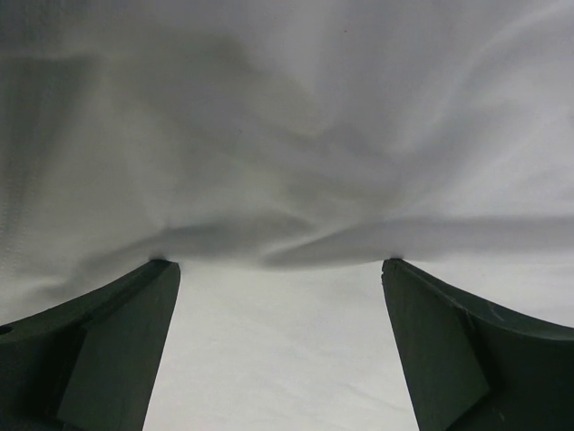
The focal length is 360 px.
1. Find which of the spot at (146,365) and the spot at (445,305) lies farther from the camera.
The spot at (146,365).
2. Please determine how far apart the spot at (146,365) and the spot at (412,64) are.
12.4 cm.
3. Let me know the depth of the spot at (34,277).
14.3 cm.
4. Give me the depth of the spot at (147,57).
9.8 cm.
